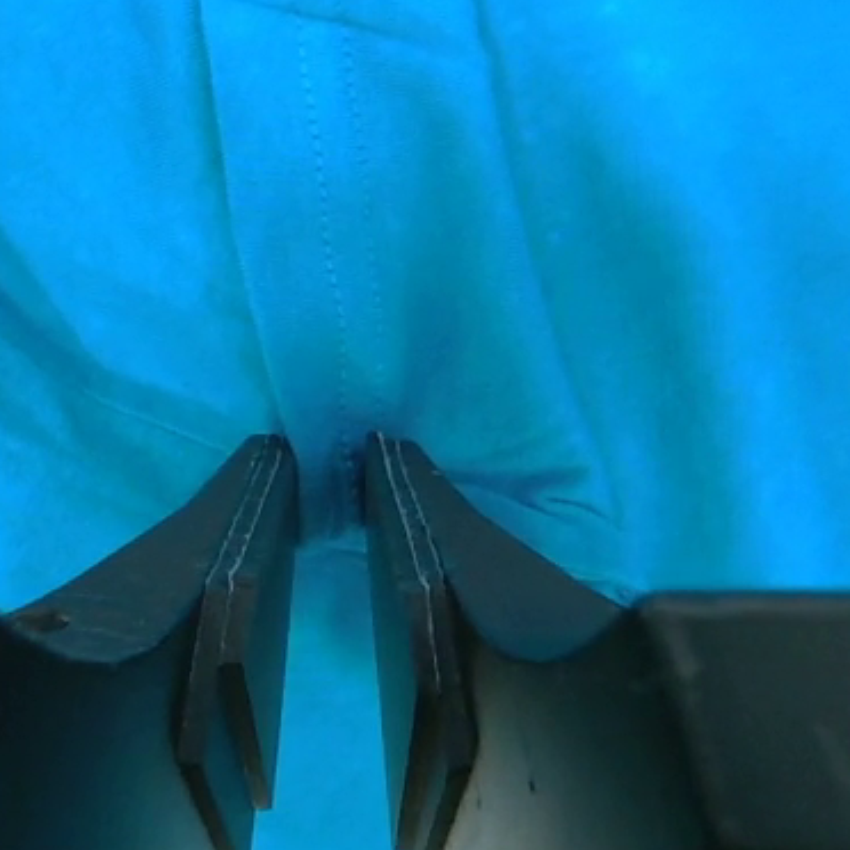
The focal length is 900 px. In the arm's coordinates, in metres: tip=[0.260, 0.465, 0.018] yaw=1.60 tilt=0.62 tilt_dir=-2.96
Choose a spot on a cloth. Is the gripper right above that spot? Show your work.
Cloth: pixel (588, 140)
Going straight down, the gripper lands at: (314, 439)
Gap right in the image ≈ 0.042 m
Gap up in the image ≈ 0.050 m
Image right, in the arm's axes = (cos(yaw), sin(yaw)) = (cos(1.60), sin(1.60)) = (-0.029, 1.000)
Image up, in the arm's axes = (-sin(yaw), cos(yaw)) = (-1.000, -0.029)
Move = gap right × image right + gap up × image up = 0.042 × (-0.029, 1.000) + 0.050 × (-1.000, -0.029) = (-0.051, 0.041) m
Target = tip + move = (0.260, 0.465) + (-0.051, 0.041) = (0.209, 0.506) m
Length of the move = √((-0.051)² + 0.041²) = 0.065 m
Lined up (within 0.02 m)? 0.065 ≥ 0.02, so no
